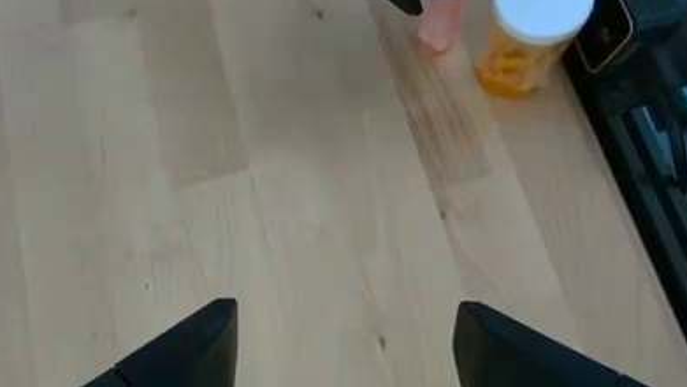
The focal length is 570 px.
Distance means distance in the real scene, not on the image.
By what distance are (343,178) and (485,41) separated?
120 mm

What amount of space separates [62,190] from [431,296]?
222 mm

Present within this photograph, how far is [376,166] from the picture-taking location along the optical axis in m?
0.327

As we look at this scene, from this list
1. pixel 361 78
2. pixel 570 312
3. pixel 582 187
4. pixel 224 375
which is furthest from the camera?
pixel 361 78

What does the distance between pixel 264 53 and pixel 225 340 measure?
283 mm

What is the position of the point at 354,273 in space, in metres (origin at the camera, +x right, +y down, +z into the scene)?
(0.005, 0.043, 0.307)

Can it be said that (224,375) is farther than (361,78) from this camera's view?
No

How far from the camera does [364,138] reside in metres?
0.332

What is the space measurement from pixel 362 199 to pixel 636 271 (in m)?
0.147

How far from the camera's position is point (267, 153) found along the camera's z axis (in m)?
0.330

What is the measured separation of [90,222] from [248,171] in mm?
97

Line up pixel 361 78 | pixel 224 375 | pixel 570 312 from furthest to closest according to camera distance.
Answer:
pixel 361 78, pixel 570 312, pixel 224 375

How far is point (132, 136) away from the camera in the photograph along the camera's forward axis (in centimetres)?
33.6

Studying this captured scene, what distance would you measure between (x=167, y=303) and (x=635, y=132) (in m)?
0.272

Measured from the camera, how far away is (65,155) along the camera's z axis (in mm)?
333

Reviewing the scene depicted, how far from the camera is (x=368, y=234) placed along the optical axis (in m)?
0.314

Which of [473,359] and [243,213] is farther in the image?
[243,213]

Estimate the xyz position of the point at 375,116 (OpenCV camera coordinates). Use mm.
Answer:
(17, -44, 336)

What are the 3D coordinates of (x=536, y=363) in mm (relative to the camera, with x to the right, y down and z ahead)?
(26, 23, 78)

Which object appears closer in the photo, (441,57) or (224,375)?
(224,375)

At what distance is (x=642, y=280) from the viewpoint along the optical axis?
303mm

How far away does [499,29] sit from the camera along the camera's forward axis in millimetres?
285

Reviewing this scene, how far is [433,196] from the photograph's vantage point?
320mm
